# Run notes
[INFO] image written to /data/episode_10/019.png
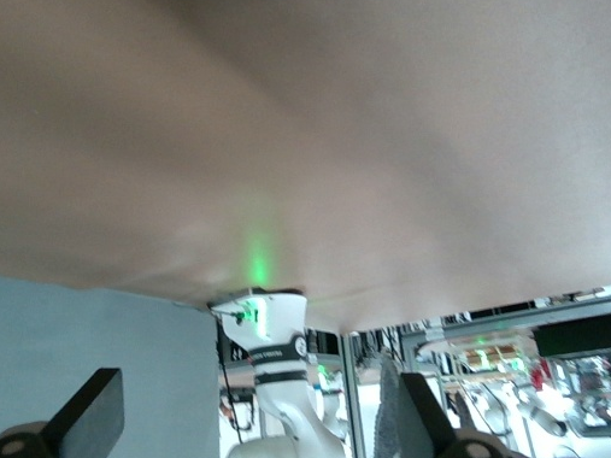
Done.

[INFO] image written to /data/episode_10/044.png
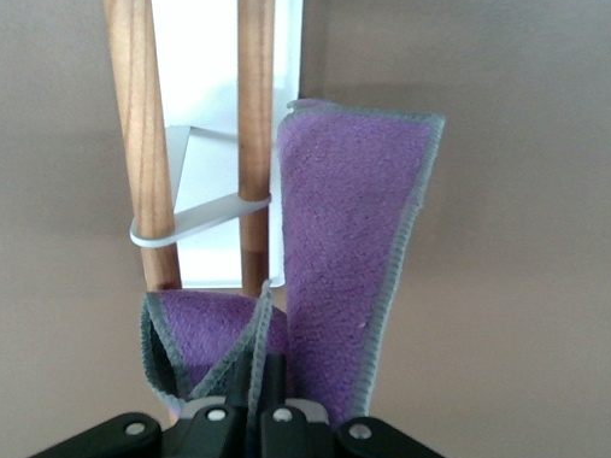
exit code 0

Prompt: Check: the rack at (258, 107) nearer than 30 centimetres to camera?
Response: Yes.

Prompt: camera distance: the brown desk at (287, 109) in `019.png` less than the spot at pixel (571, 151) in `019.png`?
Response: Yes.

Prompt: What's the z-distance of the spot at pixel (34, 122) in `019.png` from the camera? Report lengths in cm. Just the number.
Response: 38.8

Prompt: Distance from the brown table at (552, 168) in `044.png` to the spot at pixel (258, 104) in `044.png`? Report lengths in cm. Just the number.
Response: 24.7

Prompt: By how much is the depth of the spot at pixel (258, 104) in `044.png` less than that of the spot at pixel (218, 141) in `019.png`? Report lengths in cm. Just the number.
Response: 25.9

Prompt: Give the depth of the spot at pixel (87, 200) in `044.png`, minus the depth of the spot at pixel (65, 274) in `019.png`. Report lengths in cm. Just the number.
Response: -44.7

